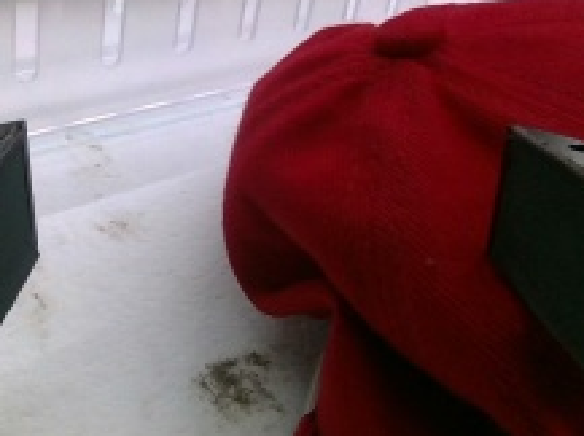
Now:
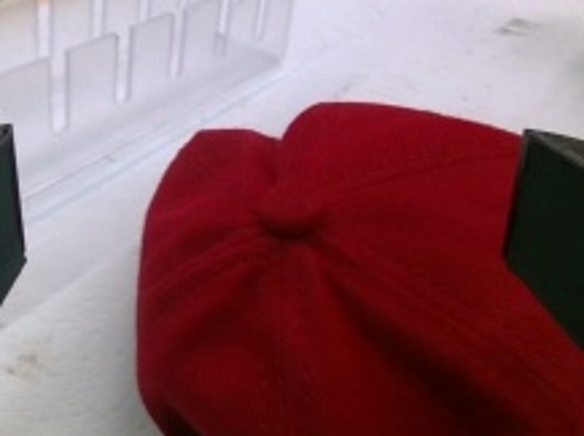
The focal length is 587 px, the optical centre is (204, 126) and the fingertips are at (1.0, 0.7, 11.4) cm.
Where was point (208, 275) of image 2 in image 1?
[311, 90]
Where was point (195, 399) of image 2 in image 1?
[278, 183]
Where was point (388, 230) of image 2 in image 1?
[513, 54]
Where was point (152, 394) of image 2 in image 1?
[234, 198]
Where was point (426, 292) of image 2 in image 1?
[551, 99]
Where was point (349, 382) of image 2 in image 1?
[450, 170]
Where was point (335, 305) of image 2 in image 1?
[443, 110]
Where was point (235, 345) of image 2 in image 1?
[329, 140]
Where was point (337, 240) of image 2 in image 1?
[454, 61]
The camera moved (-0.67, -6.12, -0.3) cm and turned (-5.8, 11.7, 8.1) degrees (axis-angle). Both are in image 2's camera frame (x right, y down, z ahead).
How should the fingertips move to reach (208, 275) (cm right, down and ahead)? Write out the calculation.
In image 1: (311, 90)
Lens distortion: small
Corrected for the turn = (311, 90) rotated by (5.8, -11.7, -8.1) degrees = (181, 24)
Parallax in y = 24 - 275 = -251 px
Pixels from centre = 24 - 126 = -102 px
Depth = (focal length · move down - pixels from centre · move ahead) / parallax = (587 · (-6.12) - (-102) · (-0.3)) / (-251) = (-3592.44 - 30.6) / (-251) = -3623.04 / (-251) = 14.4 cm
Right of the camera = (x - centre x) · depth / focal length = (208 - 204) · 14.4 / 587 = 0.1 cm
Down from the camera = (y - centre y) · depth / focal length = (275 - 126) · 14.4 / 587 = 3.7 cm
From the fingertips = (right, down, depth) - fingertips = (0.1, 3.7, 14.4) - (1.0, 0.7, 11.4) = (-0.9, 3.0, 3.0) cm
Would closing now pinch that exact spot? no
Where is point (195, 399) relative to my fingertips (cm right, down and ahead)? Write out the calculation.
In image 1: (278, 183)
Lens distortion: small
Corrected for the turn = (278, 183) rotated by (5.8, -11.7, -8.1) degrees = (161, 121)
Parallax in y = 121 - 399 = -278 px
Pixels from centre = 121 - 126 = -5 px
Depth = (focal length · move down - pixels from centre · move ahead) / parallax = (587 · (-6.12) - (-5) · (-0.3)) / (-278) = (-3592.44 - 1.5) / (-278) = -3593.94 / (-278) = 12.9 cm
Right of the camera = (x - centre x) · depth / focal length = (195 - 204) · 12.9 / 587 = -0.2 cm
Down from the camera = (y - centre y) · depth / focal length = (399 - 126) · 12.9 / 587 = 6.0 cm
From the fingertips = (right, down, depth) - fingertips = (-0.2, 6.0, 12.9) - (1.0, 0.7, 11.4) = (-1.2, 5.3, 1.5) cm
Would closing now pinch that exact spot? no
